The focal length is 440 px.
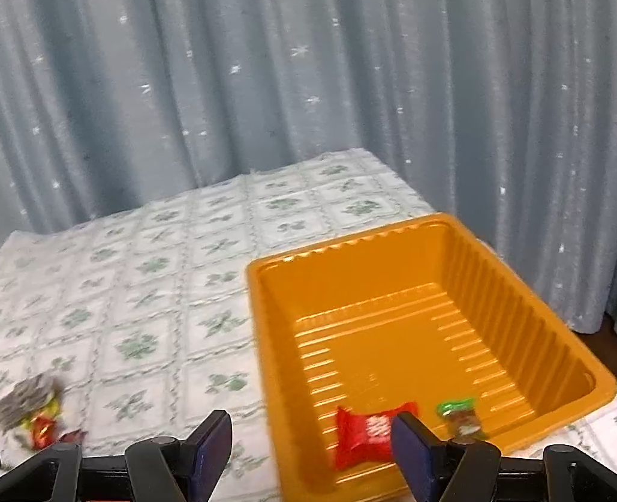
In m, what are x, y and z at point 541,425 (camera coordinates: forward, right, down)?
(0.219, 0.135, 0.096)

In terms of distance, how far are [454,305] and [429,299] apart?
0.088ft

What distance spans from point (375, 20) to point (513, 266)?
2.520 feet

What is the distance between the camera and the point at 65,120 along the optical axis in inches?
31.27

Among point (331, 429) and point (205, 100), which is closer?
point (331, 429)

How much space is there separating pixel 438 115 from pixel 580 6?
1.682 feet

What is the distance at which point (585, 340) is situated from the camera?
1277 millimetres

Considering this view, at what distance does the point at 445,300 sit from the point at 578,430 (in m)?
0.191

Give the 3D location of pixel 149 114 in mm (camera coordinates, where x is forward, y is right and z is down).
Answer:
(779, -293, -260)

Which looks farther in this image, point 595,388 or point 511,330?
point 511,330

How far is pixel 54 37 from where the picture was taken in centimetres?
73.0

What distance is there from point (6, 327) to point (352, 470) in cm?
53.1

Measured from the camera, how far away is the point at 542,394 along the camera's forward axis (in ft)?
0.938

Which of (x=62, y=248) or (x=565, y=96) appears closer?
(x=62, y=248)

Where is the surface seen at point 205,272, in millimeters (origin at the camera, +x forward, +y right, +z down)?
(558, -129, 25)

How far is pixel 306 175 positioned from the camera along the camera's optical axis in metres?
0.788

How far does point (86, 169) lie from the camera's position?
86.5cm

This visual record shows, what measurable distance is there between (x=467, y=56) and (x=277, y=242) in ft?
2.015

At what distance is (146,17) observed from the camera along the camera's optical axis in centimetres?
70.0

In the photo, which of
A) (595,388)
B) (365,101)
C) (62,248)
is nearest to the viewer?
(595,388)

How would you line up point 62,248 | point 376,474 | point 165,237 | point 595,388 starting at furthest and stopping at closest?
point 62,248
point 165,237
point 376,474
point 595,388

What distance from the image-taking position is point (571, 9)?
868 millimetres

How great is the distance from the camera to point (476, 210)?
1.026 m
